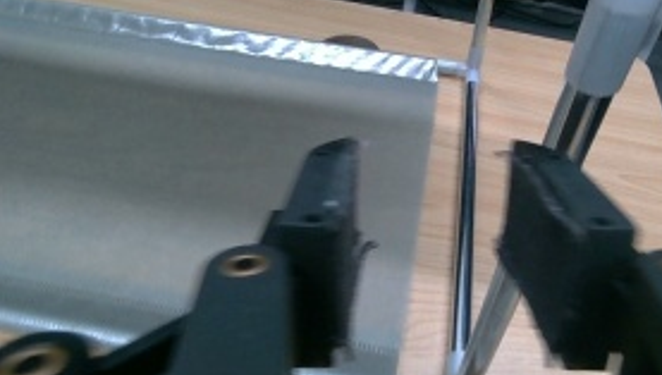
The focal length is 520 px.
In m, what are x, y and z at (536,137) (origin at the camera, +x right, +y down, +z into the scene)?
(0.142, -0.035, 0.344)

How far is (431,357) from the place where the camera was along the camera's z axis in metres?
0.232

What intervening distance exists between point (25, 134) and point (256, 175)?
14.4 centimetres

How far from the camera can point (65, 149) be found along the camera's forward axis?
1.060ft

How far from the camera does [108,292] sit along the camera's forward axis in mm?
255

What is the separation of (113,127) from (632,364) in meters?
0.329

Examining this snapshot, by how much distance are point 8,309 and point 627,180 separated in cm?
34.4

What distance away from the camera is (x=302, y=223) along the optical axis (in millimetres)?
80

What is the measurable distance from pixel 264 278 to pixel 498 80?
363 mm

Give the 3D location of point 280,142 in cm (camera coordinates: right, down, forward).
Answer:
(-3.1, -2.9, 33.3)

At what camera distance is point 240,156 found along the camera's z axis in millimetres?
322

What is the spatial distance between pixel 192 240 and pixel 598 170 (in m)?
0.251

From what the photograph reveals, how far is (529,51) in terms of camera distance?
1.400ft

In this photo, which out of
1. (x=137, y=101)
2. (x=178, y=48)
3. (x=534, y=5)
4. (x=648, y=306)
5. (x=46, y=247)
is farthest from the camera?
(x=534, y=5)

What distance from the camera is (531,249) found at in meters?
0.088

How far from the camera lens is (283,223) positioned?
81 mm

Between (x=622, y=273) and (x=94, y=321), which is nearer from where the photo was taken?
(x=622, y=273)

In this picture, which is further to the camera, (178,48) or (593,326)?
(178,48)

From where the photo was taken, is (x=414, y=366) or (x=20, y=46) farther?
(x=20, y=46)

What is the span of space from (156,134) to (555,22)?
5.960 feet

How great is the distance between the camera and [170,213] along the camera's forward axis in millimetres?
290

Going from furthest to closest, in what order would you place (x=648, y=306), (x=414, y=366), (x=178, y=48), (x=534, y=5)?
(x=534, y=5)
(x=178, y=48)
(x=414, y=366)
(x=648, y=306)

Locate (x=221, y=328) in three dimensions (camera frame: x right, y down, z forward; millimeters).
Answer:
(-13, 17, 63)
